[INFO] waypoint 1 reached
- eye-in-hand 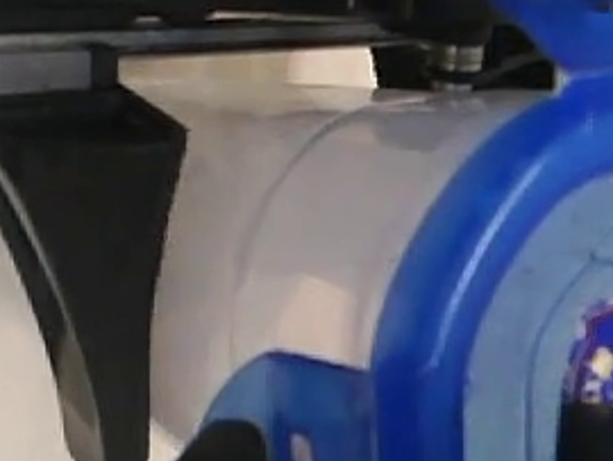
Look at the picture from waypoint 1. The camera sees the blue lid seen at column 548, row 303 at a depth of 11.7cm.
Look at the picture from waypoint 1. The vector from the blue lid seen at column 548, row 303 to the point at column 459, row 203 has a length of 1.5cm.
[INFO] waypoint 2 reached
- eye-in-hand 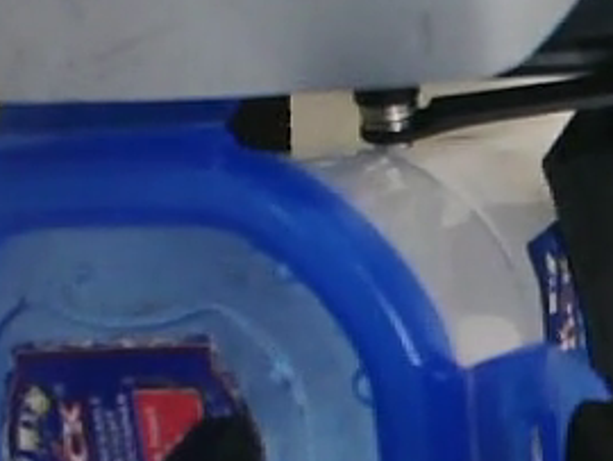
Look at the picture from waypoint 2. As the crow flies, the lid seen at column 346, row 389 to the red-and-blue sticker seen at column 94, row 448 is 3.2cm.
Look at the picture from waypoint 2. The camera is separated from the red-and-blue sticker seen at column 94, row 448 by 12.6cm.
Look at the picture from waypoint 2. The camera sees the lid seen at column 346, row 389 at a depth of 11.3cm.
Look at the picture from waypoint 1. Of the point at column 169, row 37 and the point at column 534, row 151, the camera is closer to the point at column 534, row 151.
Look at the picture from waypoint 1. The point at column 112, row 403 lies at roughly 14.7cm from the camera.
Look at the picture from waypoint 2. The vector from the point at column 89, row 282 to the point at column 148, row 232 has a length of 0.9cm.
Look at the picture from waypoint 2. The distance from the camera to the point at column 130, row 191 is 11.9cm.
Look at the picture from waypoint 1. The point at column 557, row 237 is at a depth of 11.6cm.
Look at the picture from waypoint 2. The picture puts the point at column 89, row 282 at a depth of 12.3cm.
